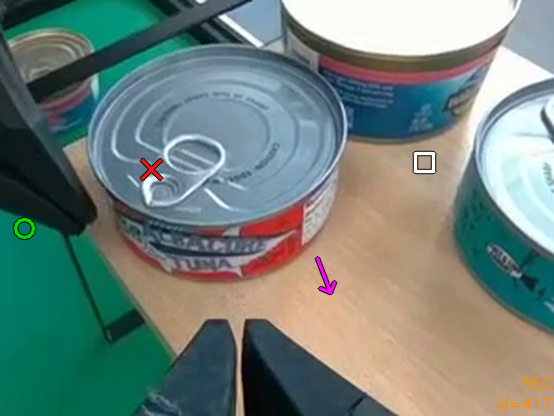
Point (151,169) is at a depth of 0.188 m.
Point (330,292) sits 0.196 m from the camera.
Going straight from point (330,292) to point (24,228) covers 0.277 m.
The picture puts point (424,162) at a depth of 0.232 m.
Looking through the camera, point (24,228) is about 0.395 m away.
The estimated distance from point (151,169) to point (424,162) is 0.104 m.
